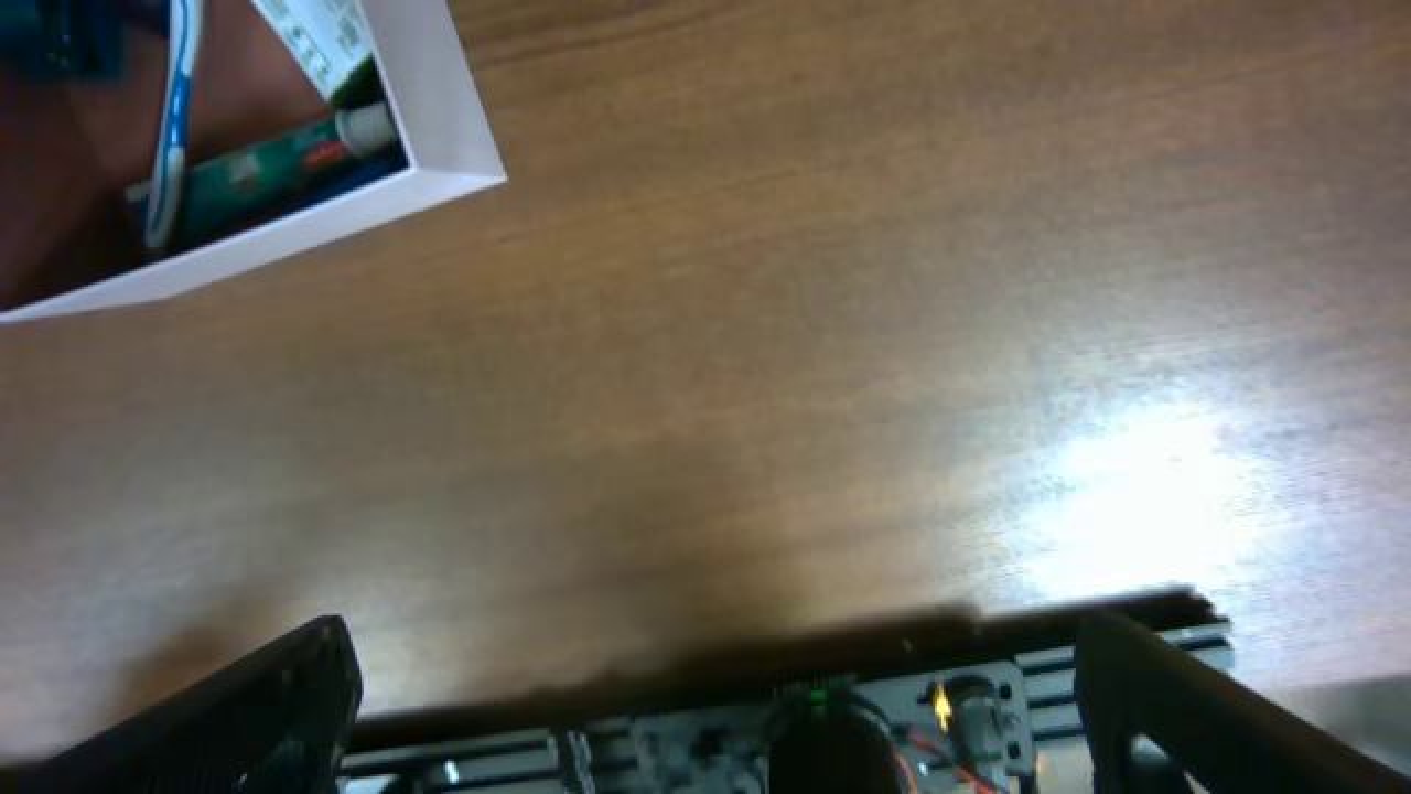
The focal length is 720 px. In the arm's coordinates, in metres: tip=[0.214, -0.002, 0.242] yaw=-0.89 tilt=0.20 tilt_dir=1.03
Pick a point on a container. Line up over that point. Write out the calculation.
Container: pixel (263, 228)
Where the gripper would land: (740, 341)
Offset right in the picture ≈ -0.166 m
Offset up in the picture ≈ 0.054 m
Picture right, in the arm's axes = (cos(yaw), sin(yaw)) = (cos(-0.89), sin(-0.89)) = (0.629, -0.777)
Picture up, in the arm's axes = (-sin(yaw), cos(yaw)) = (0.777, 0.629)
Move = offset right × picture right + offset up × picture up = -0.166 × (0.629, -0.777) + 0.054 × (0.777, 0.629) = (-0.062, 0.163) m
Goal = tip + move = (0.214, -0.002) + (-0.062, 0.163) = (0.152, 0.161) m
Length of the move = √((-0.062)² + 0.163²) = 0.174 m
Lined up already (within 0.02 m)? 0.174 ≥ 0.02, so no
